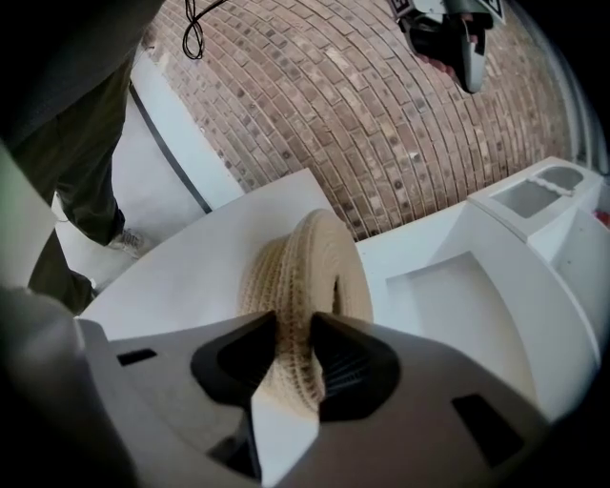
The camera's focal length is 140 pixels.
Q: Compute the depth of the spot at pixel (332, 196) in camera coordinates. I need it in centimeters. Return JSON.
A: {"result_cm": 63.8}
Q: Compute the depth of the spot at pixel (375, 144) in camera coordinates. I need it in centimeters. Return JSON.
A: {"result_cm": 45.9}
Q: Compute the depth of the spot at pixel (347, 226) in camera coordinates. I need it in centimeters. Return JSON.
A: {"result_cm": 70.0}
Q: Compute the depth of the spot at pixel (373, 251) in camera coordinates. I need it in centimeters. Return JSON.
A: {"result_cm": 57.0}
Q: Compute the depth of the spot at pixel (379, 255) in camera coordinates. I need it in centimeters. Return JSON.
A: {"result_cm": 57.3}
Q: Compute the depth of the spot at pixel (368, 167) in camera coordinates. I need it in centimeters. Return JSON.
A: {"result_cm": 51.8}
